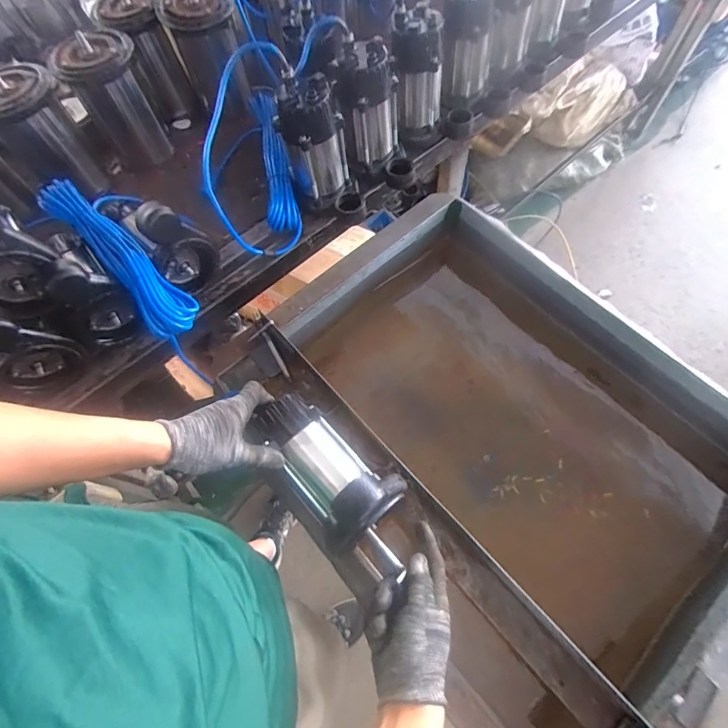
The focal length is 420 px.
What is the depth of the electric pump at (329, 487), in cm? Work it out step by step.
Opposite edges: (263, 404), (401, 581)
Real size ≈ 26.8 cm
Size in the image = √((401 − 263)² + (581 − 404)²) = 224 px
Distance from the camera = focal length × real size ÷ size in the image = 420 × 26.8 ÷ 224 = 50.2 cm
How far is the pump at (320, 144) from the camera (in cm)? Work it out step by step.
Opposite edges: (290, 68), (335, 210)
Real size ≈ 25.4 cm
Size in the image = √((335 − 290)² + (210 − 68)²) = 149 px
Distance from the camera = focal length × real size ÷ size in the image = 420 × 25.4 ÷ 149 = 71.6 cm
